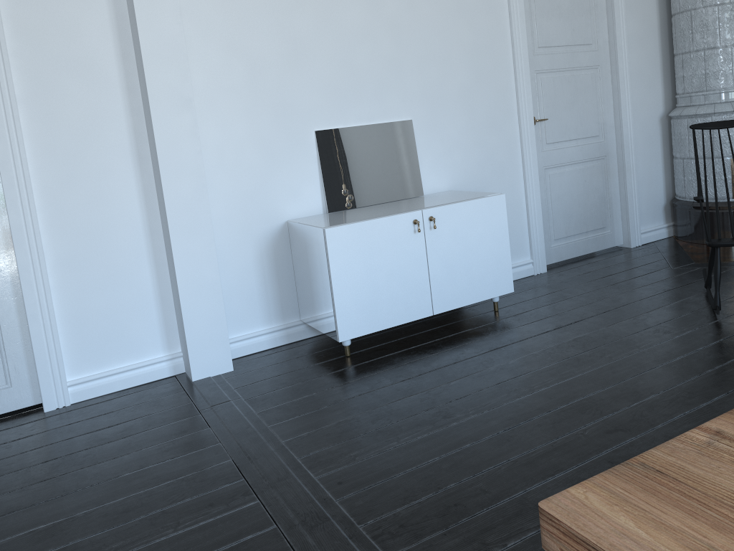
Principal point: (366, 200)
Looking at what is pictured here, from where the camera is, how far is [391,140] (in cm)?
405

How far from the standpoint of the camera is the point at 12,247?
3145mm

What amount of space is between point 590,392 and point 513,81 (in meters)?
2.48

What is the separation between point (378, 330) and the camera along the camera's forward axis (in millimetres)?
3447

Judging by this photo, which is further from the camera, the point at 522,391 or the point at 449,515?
the point at 522,391

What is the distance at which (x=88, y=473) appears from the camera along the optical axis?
2.51m

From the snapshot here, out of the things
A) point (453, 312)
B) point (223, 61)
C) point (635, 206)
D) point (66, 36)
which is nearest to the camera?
point (66, 36)

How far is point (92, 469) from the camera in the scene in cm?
253

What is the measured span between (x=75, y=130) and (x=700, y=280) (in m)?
3.83

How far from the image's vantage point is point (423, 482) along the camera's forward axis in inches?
85.4

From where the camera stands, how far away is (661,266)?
14.7 feet

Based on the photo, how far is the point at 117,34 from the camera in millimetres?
3278

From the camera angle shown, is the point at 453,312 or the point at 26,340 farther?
the point at 453,312

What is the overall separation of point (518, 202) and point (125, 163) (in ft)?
8.86

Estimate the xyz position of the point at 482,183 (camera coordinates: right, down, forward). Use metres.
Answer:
(0.81, -0.12, 4.43)

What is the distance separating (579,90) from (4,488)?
4383mm

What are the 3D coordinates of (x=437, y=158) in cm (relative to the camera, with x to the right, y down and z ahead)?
(47, -28, 425)

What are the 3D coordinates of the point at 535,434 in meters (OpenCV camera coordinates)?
(0.64, 0.89, 2.40)

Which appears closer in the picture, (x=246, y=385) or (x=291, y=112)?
(x=246, y=385)

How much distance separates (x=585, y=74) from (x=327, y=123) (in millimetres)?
2274

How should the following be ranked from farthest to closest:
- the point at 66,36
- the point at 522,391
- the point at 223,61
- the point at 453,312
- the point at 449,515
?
the point at 453,312
the point at 223,61
the point at 66,36
the point at 522,391
the point at 449,515

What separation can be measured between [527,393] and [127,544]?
65.2 inches

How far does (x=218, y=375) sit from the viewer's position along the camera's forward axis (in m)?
3.40
